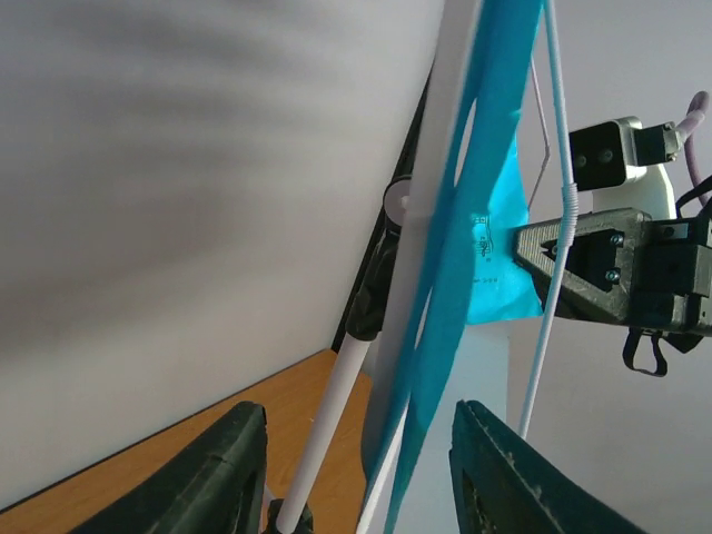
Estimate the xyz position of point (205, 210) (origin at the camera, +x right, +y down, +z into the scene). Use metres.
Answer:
(-0.192, -0.075, 0.567)

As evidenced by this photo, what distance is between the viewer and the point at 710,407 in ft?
2.206

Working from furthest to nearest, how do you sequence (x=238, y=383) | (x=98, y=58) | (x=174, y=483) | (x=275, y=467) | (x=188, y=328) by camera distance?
1. (x=238, y=383)
2. (x=275, y=467)
3. (x=188, y=328)
4. (x=98, y=58)
5. (x=174, y=483)

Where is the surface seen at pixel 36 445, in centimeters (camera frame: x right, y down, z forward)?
(-39.6, 22.2, 53.8)

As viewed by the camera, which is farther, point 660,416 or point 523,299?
point 660,416

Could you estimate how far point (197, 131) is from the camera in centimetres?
50.3

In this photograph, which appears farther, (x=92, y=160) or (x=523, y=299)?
(x=92, y=160)

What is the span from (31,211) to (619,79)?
31.54 inches

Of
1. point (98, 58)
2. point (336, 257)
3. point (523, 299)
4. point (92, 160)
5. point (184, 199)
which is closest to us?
point (523, 299)

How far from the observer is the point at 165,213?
0.521 m

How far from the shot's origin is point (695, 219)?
234mm

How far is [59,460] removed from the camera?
57.8 centimetres

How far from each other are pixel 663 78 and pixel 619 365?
45.9 centimetres

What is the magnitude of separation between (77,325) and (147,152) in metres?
0.217

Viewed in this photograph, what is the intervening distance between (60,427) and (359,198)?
1.969 feet

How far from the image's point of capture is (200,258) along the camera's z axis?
23.64 inches

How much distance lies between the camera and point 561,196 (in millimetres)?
741

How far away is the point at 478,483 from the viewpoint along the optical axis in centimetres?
7.6

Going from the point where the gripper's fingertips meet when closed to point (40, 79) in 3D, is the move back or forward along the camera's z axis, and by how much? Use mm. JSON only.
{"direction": "forward", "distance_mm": 268}

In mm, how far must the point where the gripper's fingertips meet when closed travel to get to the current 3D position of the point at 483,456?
31

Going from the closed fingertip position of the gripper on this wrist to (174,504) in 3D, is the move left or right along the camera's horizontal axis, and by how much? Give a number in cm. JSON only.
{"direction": "left", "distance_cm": 2.4}

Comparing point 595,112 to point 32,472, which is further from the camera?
point 595,112

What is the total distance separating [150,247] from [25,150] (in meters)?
0.173

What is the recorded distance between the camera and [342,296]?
39.30 inches

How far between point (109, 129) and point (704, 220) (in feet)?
1.589

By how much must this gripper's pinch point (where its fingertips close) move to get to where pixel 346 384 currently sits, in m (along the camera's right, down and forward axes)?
(-0.006, 0.053, 0.235)

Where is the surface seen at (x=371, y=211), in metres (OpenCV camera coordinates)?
(0.039, -0.118, 0.917)
